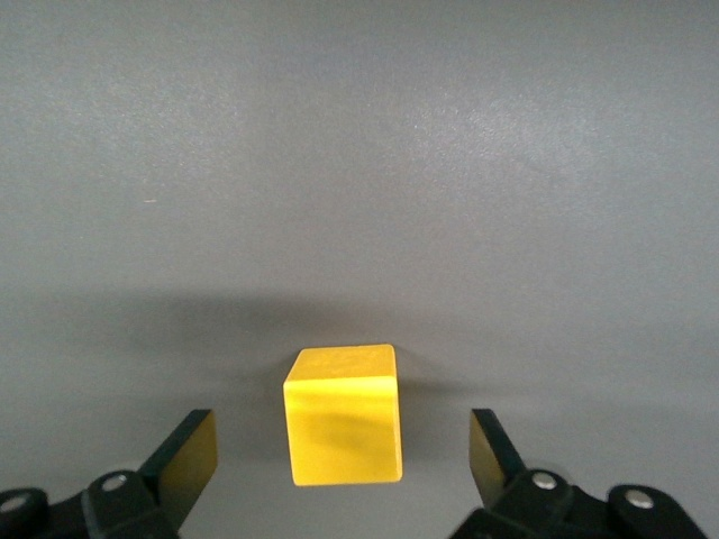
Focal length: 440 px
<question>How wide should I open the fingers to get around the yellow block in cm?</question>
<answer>About 4.9 centimeters.</answer>
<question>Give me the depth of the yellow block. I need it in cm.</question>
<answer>About 18.5 centimeters.</answer>
